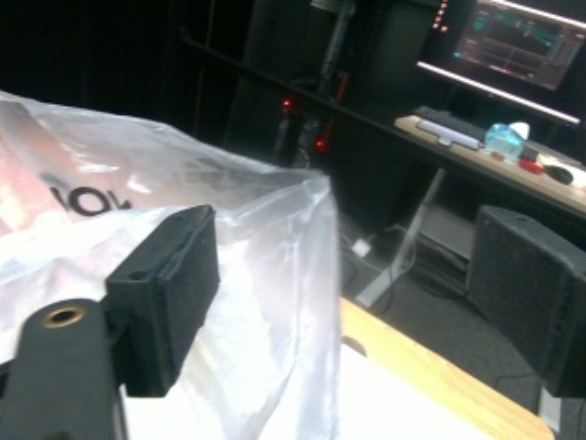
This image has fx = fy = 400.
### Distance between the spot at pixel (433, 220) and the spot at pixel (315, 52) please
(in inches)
41 inches

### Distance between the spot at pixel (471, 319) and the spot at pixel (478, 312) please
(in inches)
3 inches

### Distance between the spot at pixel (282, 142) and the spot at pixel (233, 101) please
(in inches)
16 inches

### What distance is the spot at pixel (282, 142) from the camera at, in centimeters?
194 centimeters

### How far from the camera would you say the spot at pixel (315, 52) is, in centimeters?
203 centimeters

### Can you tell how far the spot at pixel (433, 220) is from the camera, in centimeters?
168 centimeters

